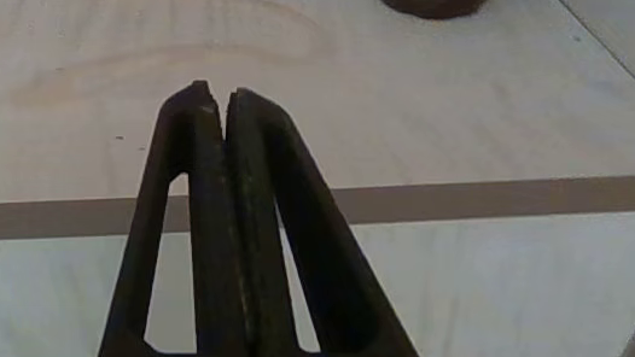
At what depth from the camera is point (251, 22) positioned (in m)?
0.404

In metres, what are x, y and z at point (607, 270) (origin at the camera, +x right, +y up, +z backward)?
(0.124, -0.040, -0.371)

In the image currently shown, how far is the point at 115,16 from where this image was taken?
0.397m

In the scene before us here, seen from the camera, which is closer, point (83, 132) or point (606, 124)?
point (83, 132)

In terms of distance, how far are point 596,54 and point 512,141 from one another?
9.4cm

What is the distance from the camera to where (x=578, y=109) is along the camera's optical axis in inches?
14.60

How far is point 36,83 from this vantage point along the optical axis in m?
0.345

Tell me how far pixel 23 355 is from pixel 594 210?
0.251 meters

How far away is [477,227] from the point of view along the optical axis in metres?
0.335

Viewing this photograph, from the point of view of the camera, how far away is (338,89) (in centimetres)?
36.4

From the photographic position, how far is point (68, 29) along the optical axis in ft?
1.260

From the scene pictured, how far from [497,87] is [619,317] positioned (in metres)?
0.122

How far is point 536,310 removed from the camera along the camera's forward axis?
380 mm

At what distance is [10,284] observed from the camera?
0.302m

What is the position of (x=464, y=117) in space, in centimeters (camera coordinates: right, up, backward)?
(6.2, 2.7, -35.7)

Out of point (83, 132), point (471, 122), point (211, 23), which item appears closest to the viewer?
point (83, 132)

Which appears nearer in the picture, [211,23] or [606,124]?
[606,124]

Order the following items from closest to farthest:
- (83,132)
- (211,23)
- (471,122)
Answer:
(83,132), (471,122), (211,23)

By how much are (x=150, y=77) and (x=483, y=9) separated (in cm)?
18.6

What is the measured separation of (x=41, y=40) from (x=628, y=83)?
11.10 inches

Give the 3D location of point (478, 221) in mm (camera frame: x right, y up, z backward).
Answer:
(63, -17, -334)

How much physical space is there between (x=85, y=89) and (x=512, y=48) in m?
0.211
